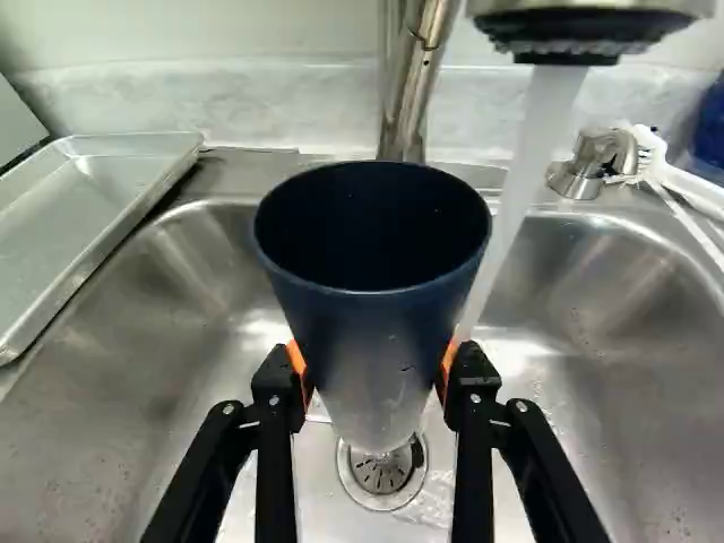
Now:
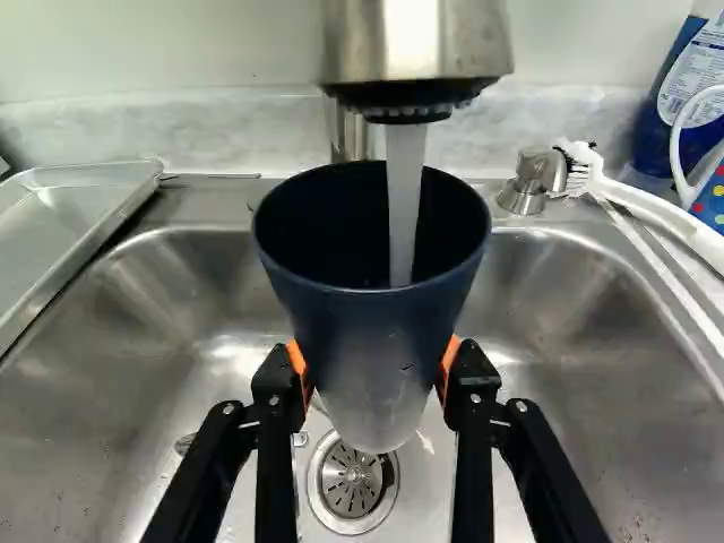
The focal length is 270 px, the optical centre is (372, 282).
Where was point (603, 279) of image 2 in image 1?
[661, 273]
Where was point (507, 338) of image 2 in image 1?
[545, 329]
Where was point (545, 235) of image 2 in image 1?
[601, 223]
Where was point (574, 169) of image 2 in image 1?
[639, 153]
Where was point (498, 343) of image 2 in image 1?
[534, 333]
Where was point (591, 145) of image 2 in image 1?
[652, 129]
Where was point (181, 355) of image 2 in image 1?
[217, 328]
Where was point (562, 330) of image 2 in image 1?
[606, 324]
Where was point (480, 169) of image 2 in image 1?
hidden
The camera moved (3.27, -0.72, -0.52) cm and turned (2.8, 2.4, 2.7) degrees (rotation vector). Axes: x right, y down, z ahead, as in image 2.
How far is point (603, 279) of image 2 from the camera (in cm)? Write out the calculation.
Same point in image 1: (661, 273)
Lens distortion: too large to triangulate
Estimated depth: about 27.5 cm
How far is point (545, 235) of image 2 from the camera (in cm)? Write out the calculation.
Same point in image 1: (601, 223)
Lens distortion: small
Without the rotation = (601, 223) rotated by (-2.8, -2.4, -2.7) degrees = (578, 228)
Disparity in x = 578 - 545 = 33 px
Pixels from centre = 578 - 372 = 206 px
Depth = (focal length * move right - pixels from centre * move ahead) / disparity = (270 * 3.27 - 206 * (-0.52)) / 33 = (882.9 - (-107.12)) / 33 = 990.02 / 33 = 30.0 cm
